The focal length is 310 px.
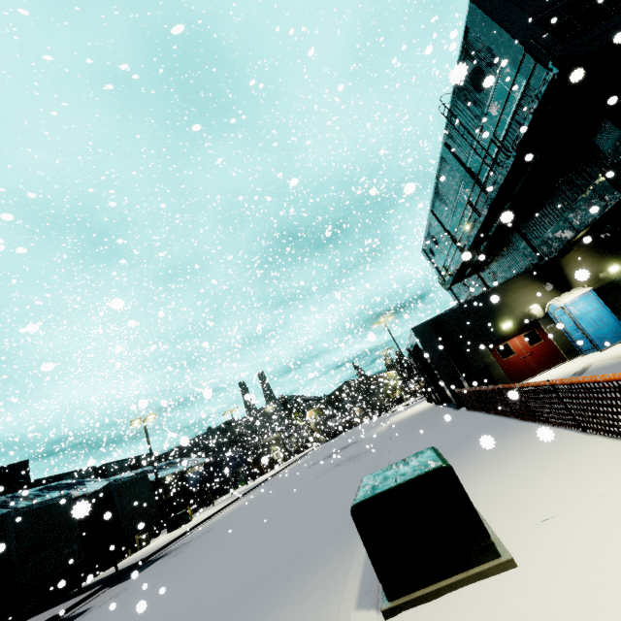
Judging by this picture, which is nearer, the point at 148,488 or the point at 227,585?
the point at 227,585

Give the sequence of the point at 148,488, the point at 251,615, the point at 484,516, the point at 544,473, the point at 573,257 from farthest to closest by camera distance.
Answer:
the point at 148,488
the point at 573,257
the point at 251,615
the point at 544,473
the point at 484,516

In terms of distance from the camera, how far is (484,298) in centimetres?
1770

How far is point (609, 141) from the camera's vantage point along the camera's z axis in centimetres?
1080

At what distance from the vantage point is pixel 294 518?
11188 millimetres

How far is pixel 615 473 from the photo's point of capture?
393cm

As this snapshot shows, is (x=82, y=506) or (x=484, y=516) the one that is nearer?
(x=82, y=506)

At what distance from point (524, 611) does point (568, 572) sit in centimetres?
57

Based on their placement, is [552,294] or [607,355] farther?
[552,294]

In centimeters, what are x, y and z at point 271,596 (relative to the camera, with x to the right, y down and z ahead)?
(-75, 542, 589)

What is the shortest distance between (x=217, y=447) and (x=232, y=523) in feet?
125

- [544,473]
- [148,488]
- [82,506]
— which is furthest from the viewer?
[148,488]

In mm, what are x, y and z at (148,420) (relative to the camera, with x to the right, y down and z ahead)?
(-15496, 10563, 29781)

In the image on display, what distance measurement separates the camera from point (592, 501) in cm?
361

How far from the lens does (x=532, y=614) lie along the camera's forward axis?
2.54 meters

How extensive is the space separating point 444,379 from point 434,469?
48.2ft

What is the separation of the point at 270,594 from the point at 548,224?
1889 centimetres

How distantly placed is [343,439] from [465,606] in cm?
4564

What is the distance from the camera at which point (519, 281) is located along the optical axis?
1747 centimetres

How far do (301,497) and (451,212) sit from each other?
2282 cm

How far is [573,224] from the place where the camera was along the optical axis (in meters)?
12.5

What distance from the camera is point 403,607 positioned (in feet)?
10.8

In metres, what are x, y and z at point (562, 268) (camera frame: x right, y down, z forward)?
(13.29, -2.23, 16.39)
